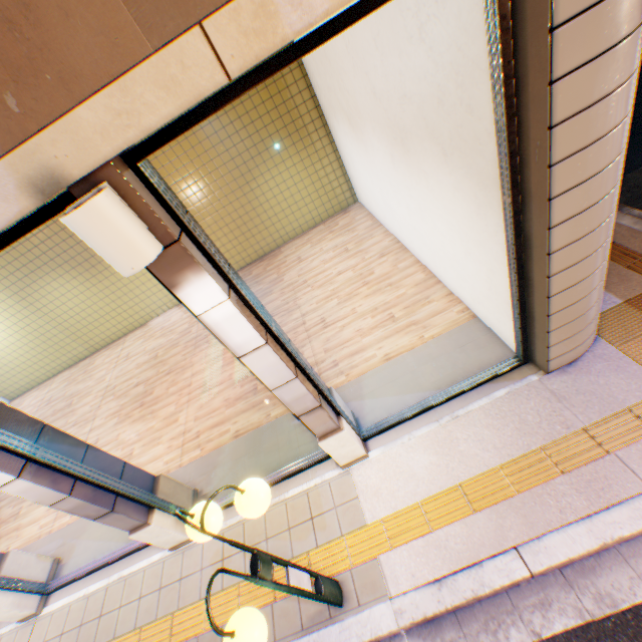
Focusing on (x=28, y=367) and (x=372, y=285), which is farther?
(x=28, y=367)

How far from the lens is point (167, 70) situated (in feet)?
5.39

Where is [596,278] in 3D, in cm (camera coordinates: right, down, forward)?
(284, -44, 331)

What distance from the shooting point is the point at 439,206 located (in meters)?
4.37

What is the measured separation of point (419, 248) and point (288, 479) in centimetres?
473

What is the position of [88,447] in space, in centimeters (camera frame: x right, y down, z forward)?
(-290, 159, 401)

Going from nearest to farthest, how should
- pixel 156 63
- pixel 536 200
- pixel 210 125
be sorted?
pixel 156 63, pixel 536 200, pixel 210 125

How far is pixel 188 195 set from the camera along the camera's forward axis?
8789 millimetres

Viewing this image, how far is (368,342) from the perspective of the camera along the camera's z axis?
5.87 metres

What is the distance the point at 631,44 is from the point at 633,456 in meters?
3.55

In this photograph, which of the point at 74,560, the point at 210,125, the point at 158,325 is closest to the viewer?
the point at 74,560

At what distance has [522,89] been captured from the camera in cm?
226

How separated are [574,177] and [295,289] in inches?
247

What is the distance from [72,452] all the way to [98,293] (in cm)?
759

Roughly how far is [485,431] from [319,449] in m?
2.30

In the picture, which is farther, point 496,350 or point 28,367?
point 28,367

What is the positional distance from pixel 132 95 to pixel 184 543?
5.47 m

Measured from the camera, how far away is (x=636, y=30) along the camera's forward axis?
2.05 meters

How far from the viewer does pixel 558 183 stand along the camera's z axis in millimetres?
2482

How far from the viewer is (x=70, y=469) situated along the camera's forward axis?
361cm

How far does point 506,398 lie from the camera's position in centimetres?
415

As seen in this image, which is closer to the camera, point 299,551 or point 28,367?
point 299,551

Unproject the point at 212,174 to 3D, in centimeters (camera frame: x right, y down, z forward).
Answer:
(-292, -395, 862)
